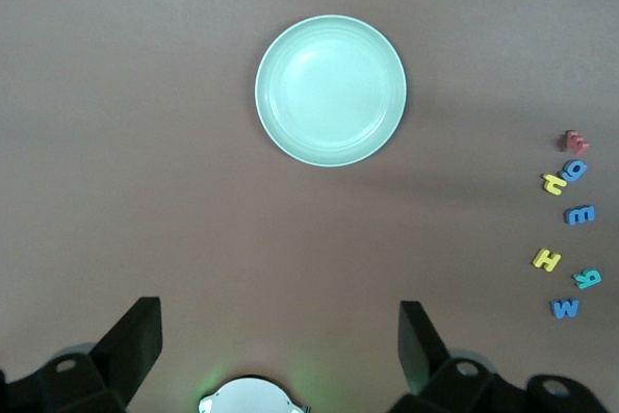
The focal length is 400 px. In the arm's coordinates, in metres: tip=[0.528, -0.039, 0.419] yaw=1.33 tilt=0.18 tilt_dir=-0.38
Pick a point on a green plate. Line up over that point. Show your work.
Green plate: pixel (330, 82)
Where the gripper would land: (306, 132)
Gap right in the picture: about 0.034 m
Gap up in the picture: about 0.069 m
Picture right, in the arm's axes = (cos(yaw), sin(yaw)) = (cos(1.33), sin(1.33)) = (0.238, 0.971)
Picture up, in the arm's axes = (-sin(yaw), cos(yaw)) = (-0.971, 0.238)
Move = gap right * picture right + gap up * picture up = 0.034 * (0.238, 0.971) + 0.069 * (-0.971, 0.238) = (-0.059, 0.049) m
Goal = tip + move = (0.528, -0.039) + (-0.059, 0.049) = (0.469, 0.010) m
Length of the move = sqrt((-0.059)^2 + 0.049^2) = 0.077 m
Lined up before the move (within 0.02 m)? 0.077 >= 0.02, so no
